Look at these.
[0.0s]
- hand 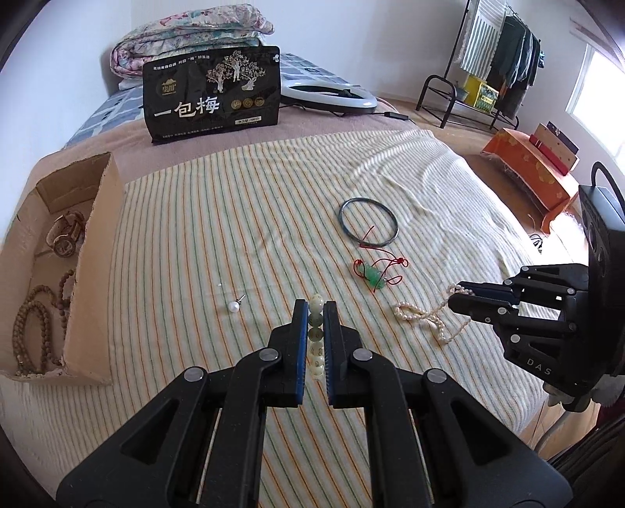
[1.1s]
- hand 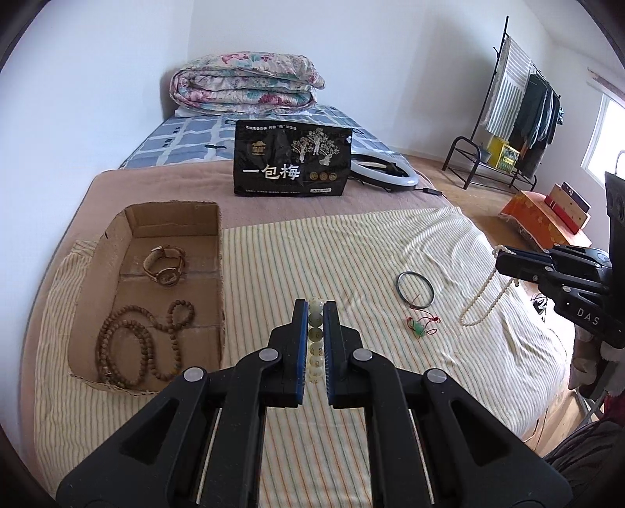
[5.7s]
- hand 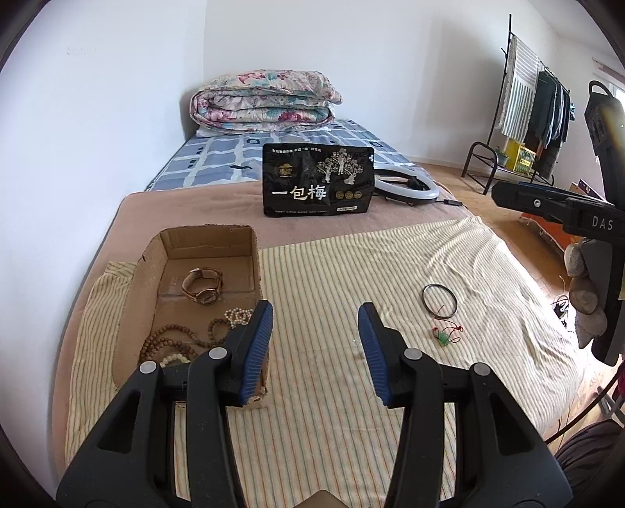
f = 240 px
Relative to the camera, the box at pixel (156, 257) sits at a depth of 320 millimeters.
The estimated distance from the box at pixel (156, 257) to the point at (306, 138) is 906 millimeters.
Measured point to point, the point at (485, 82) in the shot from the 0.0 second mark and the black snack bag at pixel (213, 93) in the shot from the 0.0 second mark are 2281 millimeters apart.
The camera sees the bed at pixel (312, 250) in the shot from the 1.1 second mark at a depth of 377 millimeters.
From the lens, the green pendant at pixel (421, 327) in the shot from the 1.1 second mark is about 295 millimeters away.
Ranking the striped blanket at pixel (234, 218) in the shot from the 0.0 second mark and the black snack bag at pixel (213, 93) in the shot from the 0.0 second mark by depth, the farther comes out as the black snack bag.
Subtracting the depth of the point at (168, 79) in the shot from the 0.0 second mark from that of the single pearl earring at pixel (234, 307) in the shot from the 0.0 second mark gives -82 millimeters.
